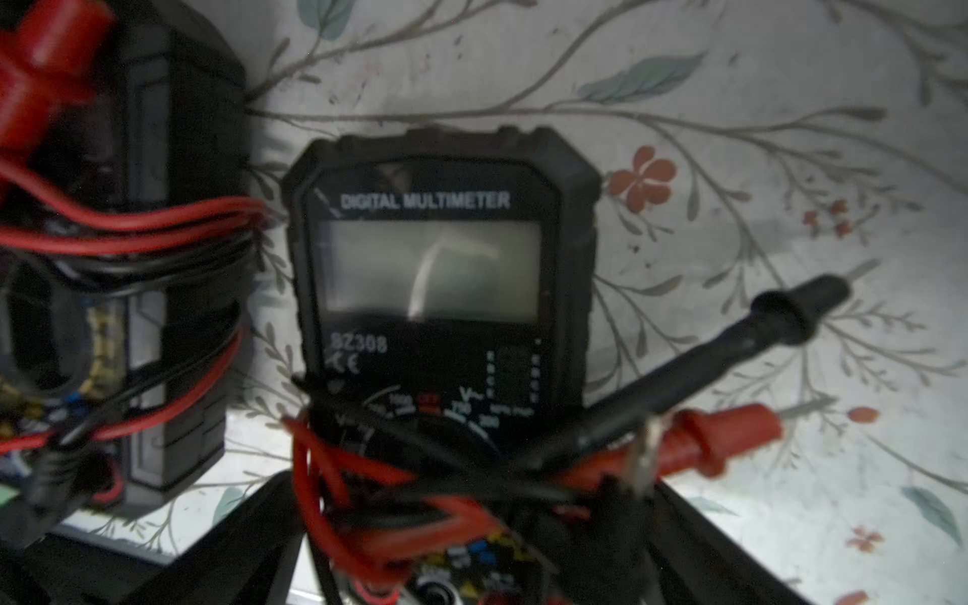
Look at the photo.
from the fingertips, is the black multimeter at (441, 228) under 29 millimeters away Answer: Nope
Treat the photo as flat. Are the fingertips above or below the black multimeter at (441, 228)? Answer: Below
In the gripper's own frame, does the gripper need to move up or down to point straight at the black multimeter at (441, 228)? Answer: Up
